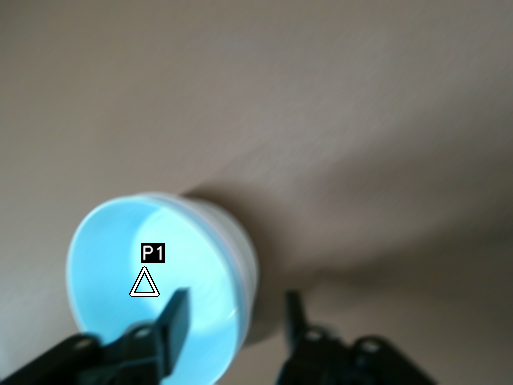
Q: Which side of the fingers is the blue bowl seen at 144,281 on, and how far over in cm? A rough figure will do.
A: 7 centimetres left
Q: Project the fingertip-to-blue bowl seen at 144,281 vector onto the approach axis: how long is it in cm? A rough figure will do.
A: 7 centimetres
